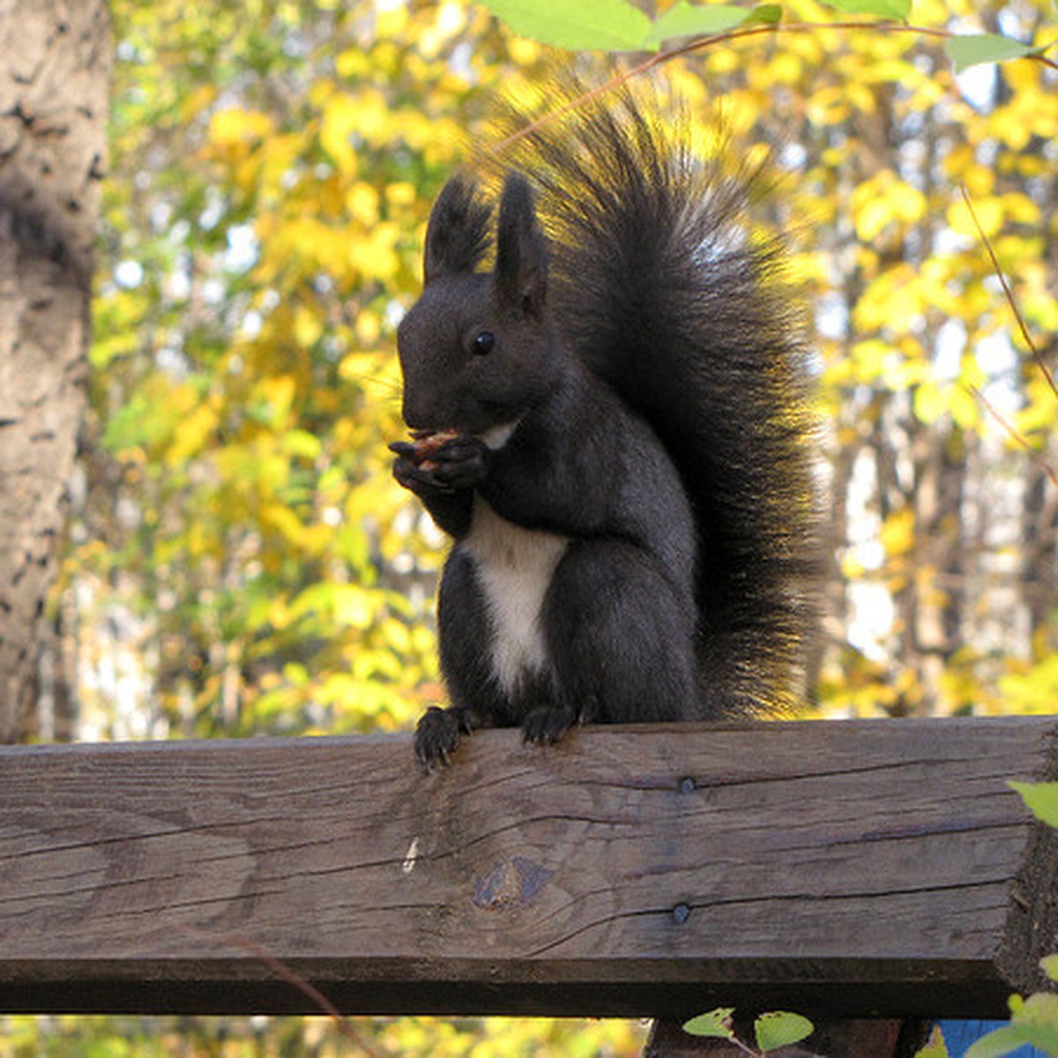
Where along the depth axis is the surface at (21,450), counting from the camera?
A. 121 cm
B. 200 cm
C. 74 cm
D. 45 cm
A
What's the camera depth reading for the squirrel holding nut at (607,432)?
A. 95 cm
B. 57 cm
A
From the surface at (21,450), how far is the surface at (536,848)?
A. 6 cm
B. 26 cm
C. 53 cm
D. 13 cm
C
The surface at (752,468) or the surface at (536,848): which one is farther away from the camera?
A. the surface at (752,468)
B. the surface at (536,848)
A
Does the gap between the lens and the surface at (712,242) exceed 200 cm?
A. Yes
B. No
B
